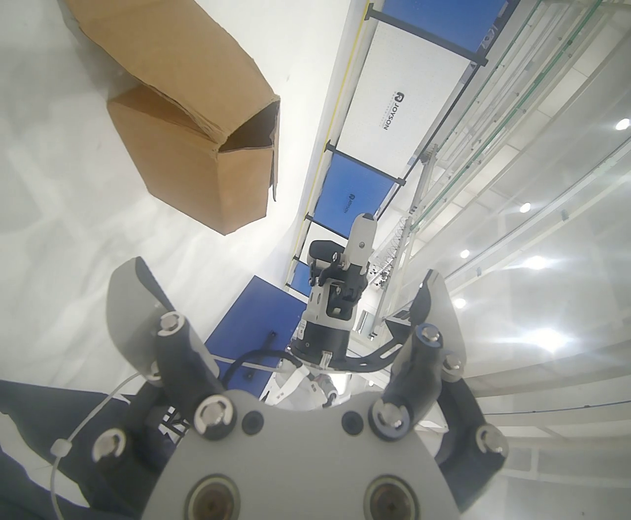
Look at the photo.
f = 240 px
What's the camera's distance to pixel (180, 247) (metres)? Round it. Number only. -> 0.29
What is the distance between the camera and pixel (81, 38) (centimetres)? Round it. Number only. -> 10
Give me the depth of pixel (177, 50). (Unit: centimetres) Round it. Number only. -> 12
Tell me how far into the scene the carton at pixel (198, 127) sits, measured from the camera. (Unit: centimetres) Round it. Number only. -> 13
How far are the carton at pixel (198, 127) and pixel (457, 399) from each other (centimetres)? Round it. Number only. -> 18
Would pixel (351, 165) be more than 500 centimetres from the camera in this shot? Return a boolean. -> false
